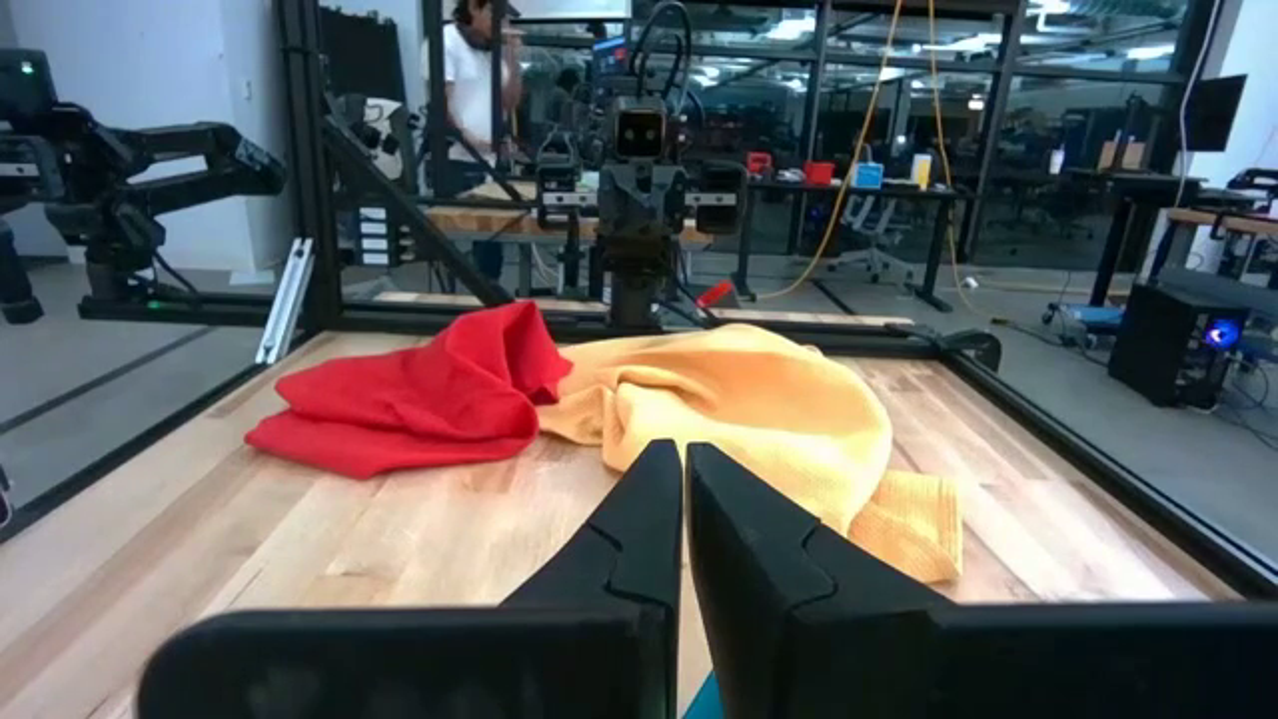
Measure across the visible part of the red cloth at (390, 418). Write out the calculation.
Real size ≈ 23.7 cm
Opposite edges: (281, 456), (563, 359)
Apparent size = √((563 - 281)² + (456 - 359)²) = 298 px
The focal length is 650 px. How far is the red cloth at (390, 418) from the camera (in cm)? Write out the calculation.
Depth = focal length · real size / apparent size = 650 · 23.7 / 298 = 51.7 cm
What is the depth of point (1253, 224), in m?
2.745
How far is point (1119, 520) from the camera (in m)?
0.462
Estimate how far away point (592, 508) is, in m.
0.445
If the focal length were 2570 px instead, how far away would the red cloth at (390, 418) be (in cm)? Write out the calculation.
Depth = focal length · real size / apparent size = 2570 · 23.7 / 298 = 204.4 cm
